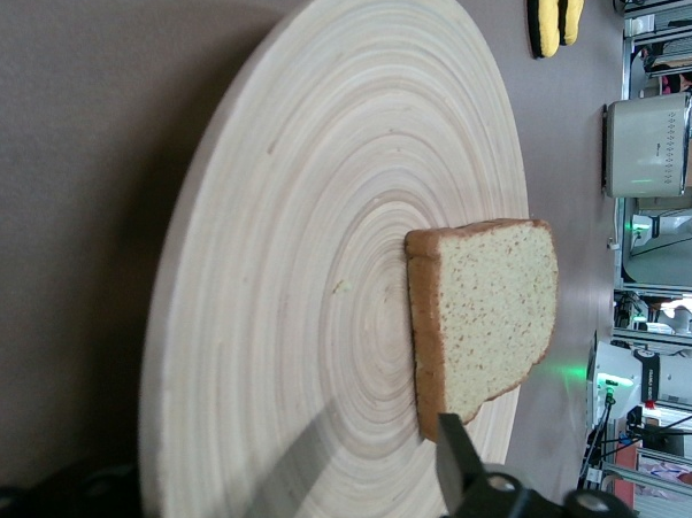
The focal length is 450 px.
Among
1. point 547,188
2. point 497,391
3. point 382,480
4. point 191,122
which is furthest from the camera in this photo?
point 547,188

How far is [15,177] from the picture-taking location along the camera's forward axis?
100 mm

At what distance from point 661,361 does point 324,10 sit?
1243mm

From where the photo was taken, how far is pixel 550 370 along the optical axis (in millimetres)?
664

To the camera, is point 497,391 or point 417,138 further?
point 497,391

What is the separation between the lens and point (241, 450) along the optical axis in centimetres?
11.3

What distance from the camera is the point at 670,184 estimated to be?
1087 mm

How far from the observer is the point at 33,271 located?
103 millimetres

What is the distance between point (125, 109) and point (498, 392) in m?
0.23

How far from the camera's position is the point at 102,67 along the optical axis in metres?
0.11

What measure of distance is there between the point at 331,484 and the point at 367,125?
137 mm

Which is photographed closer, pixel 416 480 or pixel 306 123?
pixel 306 123

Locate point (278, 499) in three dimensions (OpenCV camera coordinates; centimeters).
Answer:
(-2.0, 7.3, 13.5)

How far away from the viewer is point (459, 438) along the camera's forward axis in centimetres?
13.4

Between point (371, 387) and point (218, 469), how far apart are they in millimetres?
98

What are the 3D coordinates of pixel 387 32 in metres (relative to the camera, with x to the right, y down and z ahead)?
(0.015, -0.083, 0.163)

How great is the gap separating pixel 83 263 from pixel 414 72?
146 millimetres

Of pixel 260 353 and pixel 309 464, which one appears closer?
pixel 260 353

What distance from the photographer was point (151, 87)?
0.410 feet

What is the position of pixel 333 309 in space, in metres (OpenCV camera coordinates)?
(-0.004, 0.019, 0.166)

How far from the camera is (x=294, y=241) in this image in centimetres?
13.6

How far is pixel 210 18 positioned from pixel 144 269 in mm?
81

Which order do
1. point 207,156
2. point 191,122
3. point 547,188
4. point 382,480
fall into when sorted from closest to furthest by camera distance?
point 207,156 < point 191,122 < point 382,480 < point 547,188
